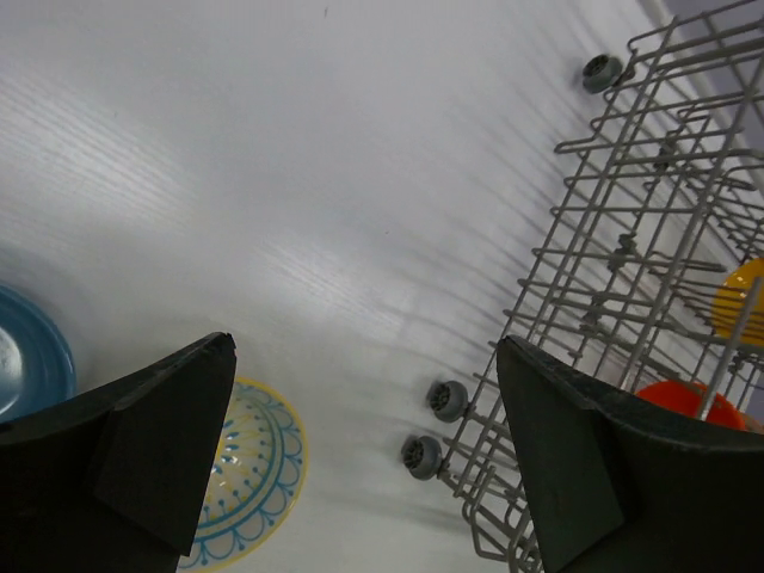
Gripper needs to go left or right to reach the small grey wheel seen at 423,458? -> right
How far does the TCP still need to travel forward to reach the level of the blue bowl seen at 38,379? -> 0.045 metres
Tell me whether the blue bowl seen at 38,379 is left or right of the end effector. -> left
